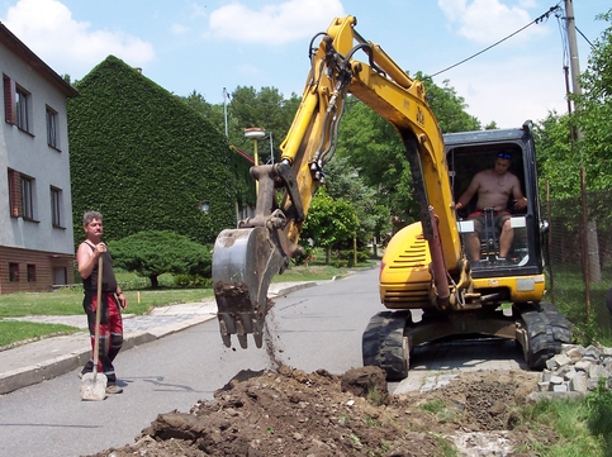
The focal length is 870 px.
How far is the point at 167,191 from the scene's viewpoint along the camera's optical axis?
42.7m

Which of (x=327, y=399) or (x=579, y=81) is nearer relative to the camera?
(x=327, y=399)

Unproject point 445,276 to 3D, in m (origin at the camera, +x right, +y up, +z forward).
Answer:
(1.48, -0.51, 9.32)

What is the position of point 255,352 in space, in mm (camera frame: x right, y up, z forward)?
(-743, -1818, 12649)

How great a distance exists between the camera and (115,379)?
9.90 m

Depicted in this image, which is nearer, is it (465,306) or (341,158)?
(465,306)

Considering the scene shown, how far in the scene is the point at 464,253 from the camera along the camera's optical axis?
10005mm

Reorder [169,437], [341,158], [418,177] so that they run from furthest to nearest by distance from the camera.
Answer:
[341,158], [418,177], [169,437]

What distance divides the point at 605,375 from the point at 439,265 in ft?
6.65

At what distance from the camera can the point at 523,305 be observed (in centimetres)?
1043

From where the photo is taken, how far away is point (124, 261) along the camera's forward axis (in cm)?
2579

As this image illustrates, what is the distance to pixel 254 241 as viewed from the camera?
544 cm

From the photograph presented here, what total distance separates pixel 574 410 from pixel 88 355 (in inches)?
275

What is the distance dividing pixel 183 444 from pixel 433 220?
458 cm

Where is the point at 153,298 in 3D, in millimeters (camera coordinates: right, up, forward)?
(-3930, -1801, 22207)

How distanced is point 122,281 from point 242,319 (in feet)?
87.5

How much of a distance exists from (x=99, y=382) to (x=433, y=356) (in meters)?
4.42

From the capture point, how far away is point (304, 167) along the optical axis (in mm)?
6339

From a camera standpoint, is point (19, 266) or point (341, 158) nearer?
point (19, 266)

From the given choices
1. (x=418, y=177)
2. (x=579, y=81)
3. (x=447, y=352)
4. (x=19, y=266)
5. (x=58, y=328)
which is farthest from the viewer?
(x=19, y=266)

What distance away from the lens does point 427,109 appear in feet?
29.6

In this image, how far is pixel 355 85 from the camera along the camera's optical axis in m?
7.54

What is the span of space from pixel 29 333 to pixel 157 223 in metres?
28.8
